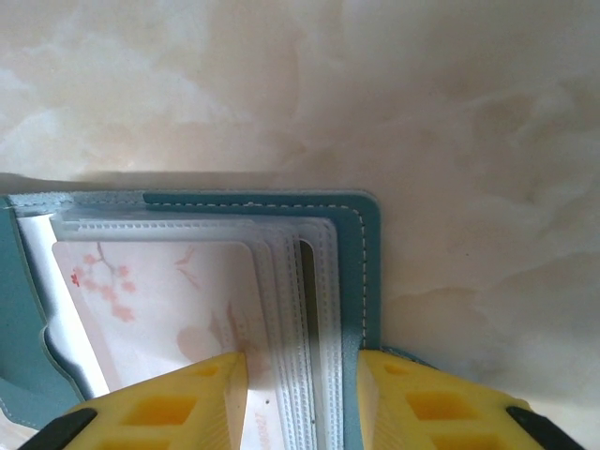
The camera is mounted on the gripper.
Give me the range from the camera to the pale blossom-printed card at column 160, row 300. Give it in m. Answer in JSON. -> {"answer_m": 0.093}
Pixel column 487, row 378 is how far from the camera in m? Answer in JSON. -> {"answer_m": 0.089}
What's the depth of pixel column 287, row 145 in this frame in m? Answer in JSON. -> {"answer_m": 0.079}
